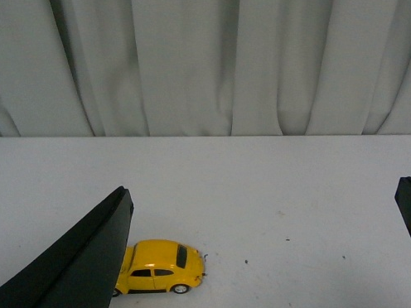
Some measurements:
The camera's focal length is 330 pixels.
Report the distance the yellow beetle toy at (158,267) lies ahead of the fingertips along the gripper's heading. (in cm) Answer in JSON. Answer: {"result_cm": 12.0}
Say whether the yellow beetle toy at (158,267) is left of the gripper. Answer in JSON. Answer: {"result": true}
